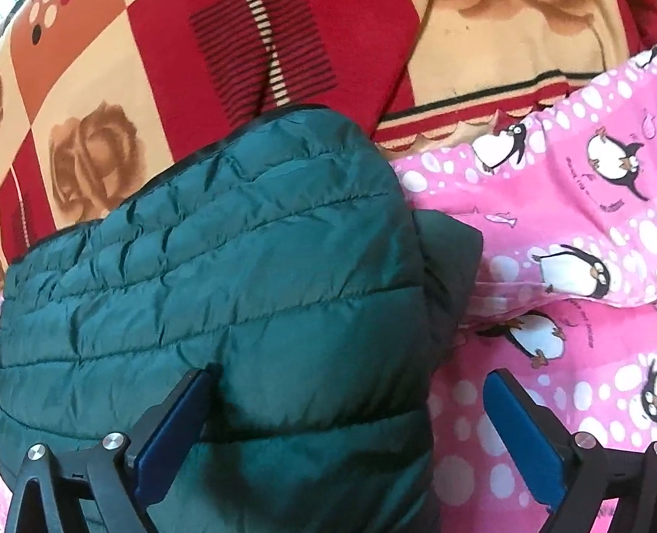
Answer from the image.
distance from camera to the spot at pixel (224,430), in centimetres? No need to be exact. 10 centimetres
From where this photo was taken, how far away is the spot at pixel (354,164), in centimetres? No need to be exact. 16 centimetres
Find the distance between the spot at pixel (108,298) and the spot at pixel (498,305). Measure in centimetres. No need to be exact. 22 centimetres
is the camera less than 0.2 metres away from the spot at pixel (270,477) Yes
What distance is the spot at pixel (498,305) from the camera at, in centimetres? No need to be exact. 16 centimetres
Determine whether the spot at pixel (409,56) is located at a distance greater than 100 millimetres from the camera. Yes
